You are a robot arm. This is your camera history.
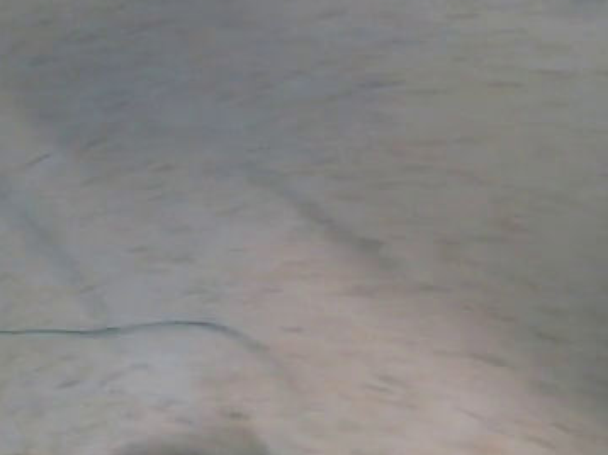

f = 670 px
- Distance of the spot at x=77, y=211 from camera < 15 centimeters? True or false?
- false
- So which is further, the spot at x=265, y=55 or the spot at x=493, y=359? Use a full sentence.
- Between the spot at x=265, y=55 and the spot at x=493, y=359, the object deeper in the scene is the spot at x=265, y=55.
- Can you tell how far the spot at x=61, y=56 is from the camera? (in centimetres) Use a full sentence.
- The spot at x=61, y=56 lies at roughly 34.4 centimeters from the camera.
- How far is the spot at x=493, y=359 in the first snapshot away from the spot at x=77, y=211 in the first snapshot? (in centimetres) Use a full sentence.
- The direct distance between the spot at x=493, y=359 in the first snapshot and the spot at x=77, y=211 in the first snapshot works out to 19.8 centimeters.
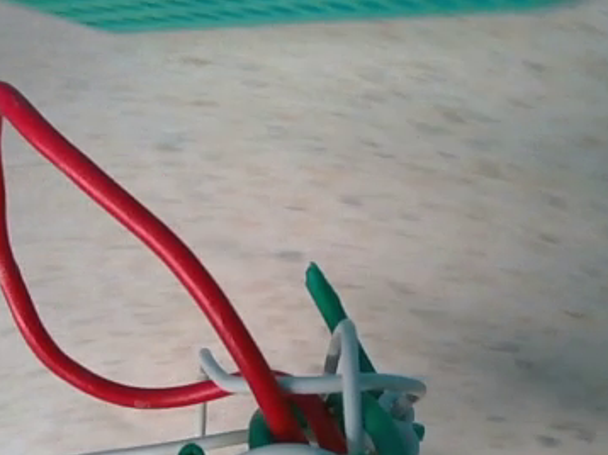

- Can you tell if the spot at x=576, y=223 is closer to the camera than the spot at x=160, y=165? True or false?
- true
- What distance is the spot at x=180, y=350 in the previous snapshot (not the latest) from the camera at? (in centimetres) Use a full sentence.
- The spot at x=180, y=350 in the previous snapshot (not the latest) is at a depth of 24.9 centimeters.
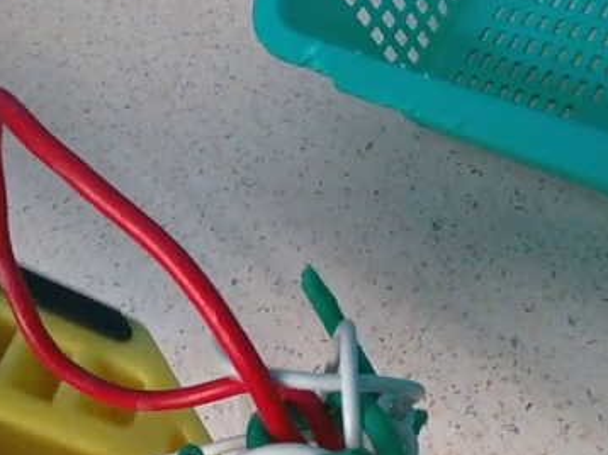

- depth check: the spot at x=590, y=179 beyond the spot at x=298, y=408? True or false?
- true
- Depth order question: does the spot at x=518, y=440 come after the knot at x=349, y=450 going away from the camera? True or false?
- true
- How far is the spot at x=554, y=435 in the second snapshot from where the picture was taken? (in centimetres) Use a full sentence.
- By my estimate, the spot at x=554, y=435 in the second snapshot is 16.6 centimeters from the camera.
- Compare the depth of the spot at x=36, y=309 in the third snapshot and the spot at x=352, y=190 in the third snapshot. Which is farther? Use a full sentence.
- Ranking the spot at x=36, y=309 in the third snapshot and the spot at x=352, y=190 in the third snapshot by depth, the farther comes out as the spot at x=352, y=190 in the third snapshot.
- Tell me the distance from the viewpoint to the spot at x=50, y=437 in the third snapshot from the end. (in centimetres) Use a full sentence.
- The depth of the spot at x=50, y=437 in the third snapshot from the end is 27.0 centimeters.
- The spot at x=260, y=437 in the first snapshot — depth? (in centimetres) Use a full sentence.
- From the lens, the spot at x=260, y=437 in the first snapshot is about 22.1 centimeters away.
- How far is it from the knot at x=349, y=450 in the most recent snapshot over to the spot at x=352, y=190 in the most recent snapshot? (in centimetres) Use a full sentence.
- Measured in 3D, the distance from the knot at x=349, y=450 in the most recent snapshot to the spot at x=352, y=190 in the most recent snapshot is 29.8 centimeters.
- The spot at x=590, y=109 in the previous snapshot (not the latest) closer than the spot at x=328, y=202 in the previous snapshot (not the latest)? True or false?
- true
